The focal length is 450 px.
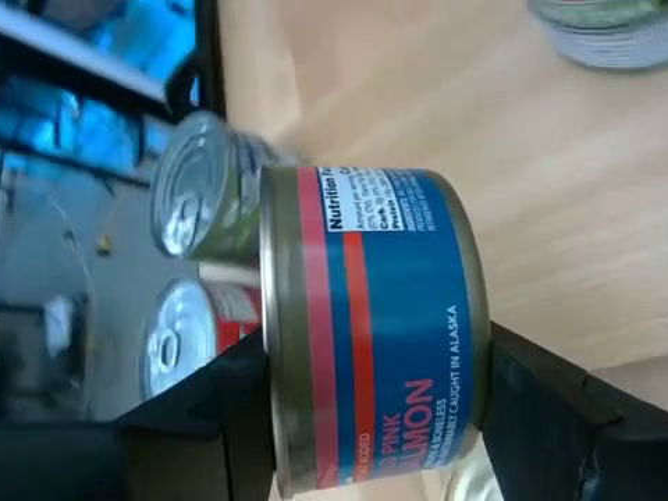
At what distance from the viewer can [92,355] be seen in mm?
2649

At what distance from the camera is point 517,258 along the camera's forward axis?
0.188 m

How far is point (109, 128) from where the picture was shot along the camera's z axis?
313.1cm

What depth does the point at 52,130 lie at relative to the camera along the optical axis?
3.750 m

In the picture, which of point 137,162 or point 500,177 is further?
point 137,162

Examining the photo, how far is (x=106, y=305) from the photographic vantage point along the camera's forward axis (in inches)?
103.97

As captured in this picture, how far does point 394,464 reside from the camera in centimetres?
9.4

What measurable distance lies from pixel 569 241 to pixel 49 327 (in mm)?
3195

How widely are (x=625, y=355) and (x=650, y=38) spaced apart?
0.356 ft

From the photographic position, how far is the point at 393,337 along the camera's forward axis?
8.5 cm

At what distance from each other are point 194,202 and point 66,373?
281.7 centimetres

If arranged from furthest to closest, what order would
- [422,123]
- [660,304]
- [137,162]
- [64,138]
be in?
[64,138] > [137,162] > [422,123] > [660,304]

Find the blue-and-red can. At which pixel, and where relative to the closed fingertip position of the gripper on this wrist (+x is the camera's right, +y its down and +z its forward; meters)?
(375, 326), offset (-0.005, -0.006, -0.024)

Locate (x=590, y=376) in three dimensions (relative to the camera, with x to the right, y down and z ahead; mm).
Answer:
(40, 20, 69)

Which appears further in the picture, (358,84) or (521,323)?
(358,84)

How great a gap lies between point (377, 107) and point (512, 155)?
90 mm

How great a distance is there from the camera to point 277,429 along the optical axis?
78 mm

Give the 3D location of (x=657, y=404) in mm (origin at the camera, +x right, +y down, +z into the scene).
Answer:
(133, 63, 180)
